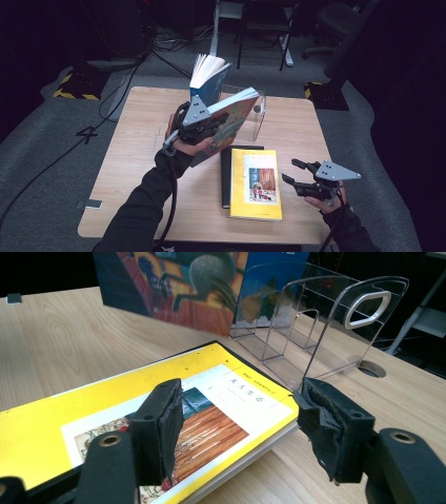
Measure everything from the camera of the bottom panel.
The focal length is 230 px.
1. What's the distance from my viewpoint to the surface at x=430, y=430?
The camera is 28.7 centimetres from the surface at x=430, y=430.
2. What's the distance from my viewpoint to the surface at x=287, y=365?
The camera is 36.4 centimetres from the surface at x=287, y=365.
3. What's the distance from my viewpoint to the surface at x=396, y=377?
The camera is 37.3 centimetres from the surface at x=396, y=377.
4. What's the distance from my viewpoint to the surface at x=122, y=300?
The camera is 29.5 centimetres from the surface at x=122, y=300.
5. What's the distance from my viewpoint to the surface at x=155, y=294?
The camera is 28.3 centimetres from the surface at x=155, y=294.
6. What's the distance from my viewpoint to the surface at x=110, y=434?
The camera is 6.5 centimetres from the surface at x=110, y=434.
